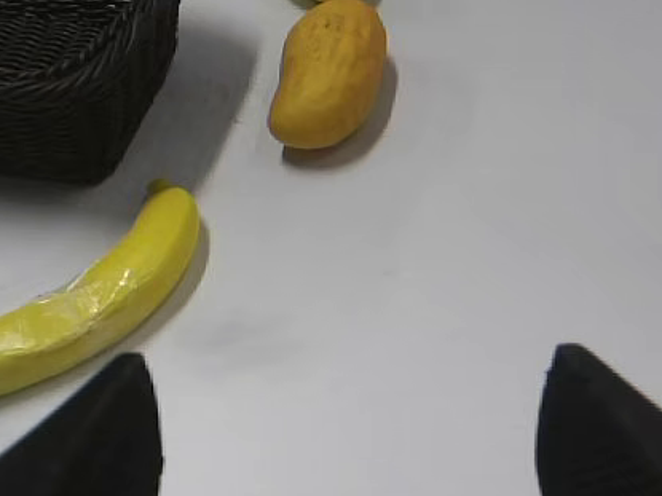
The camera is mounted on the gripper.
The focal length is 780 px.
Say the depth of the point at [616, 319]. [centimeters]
About 39.4 cm from the camera.
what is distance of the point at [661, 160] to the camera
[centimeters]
46.2 cm.
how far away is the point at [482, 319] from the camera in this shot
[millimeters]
Approximately 399 mm.
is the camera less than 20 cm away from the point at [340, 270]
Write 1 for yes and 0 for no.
0
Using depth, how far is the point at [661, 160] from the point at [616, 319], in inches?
About 4.8 in.
